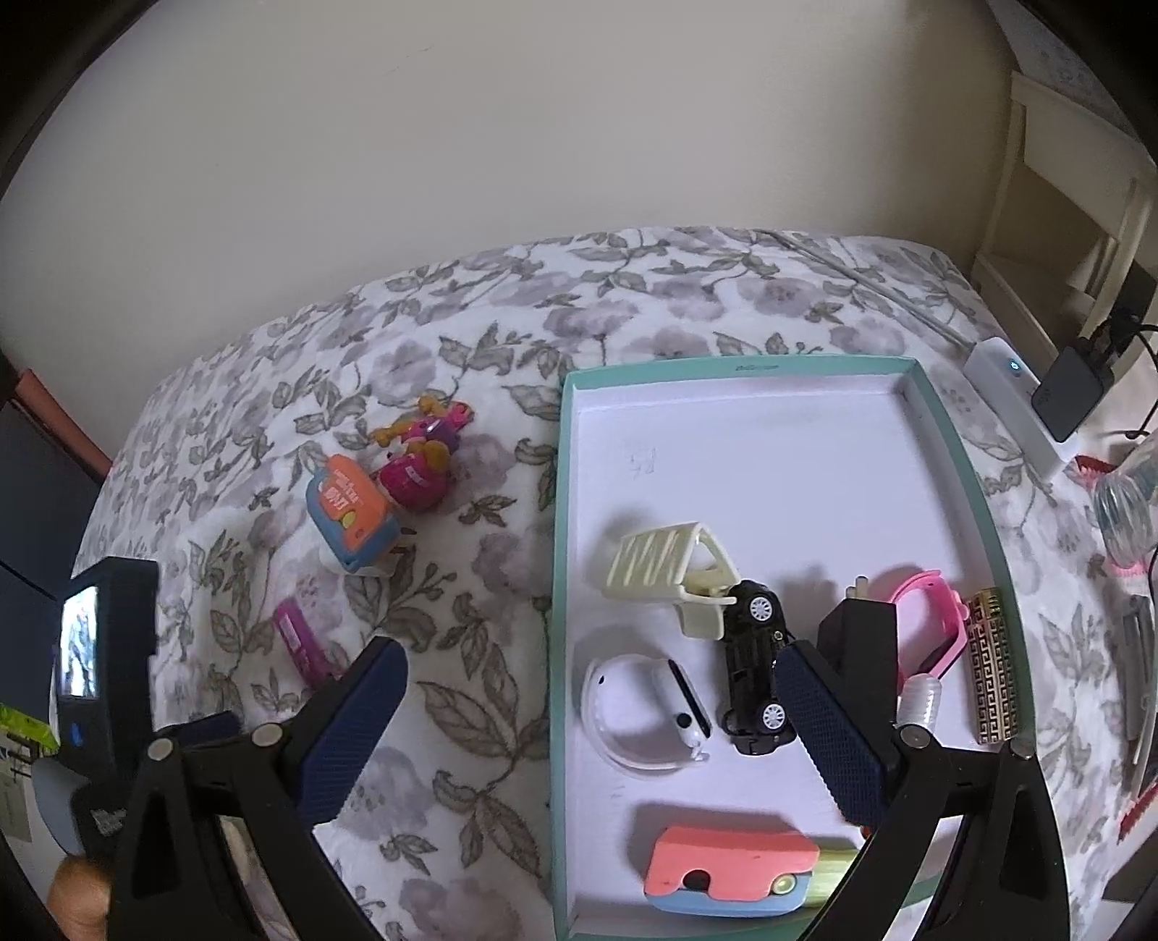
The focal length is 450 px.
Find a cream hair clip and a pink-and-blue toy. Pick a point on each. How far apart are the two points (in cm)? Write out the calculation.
Cream hair clip: pixel (666, 572), depth ≈ 16.0 cm
Pink-and-blue toy: pixel (732, 869), depth ≈ 12.5 cm
Offset across the image ≈ 12.1 cm
Depth offset = 16.0 - 12.5 = 3.5 cm
Total distance = √(offset across the image² + depth offset²) = √(12.1² + 3.5²) = 12.6 cm
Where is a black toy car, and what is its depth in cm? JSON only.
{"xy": [753, 674], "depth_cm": 15.8}
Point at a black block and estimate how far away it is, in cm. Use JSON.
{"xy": [862, 638], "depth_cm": 14.5}
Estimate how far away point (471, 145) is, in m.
0.321
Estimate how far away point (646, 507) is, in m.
0.232
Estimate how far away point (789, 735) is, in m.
0.142
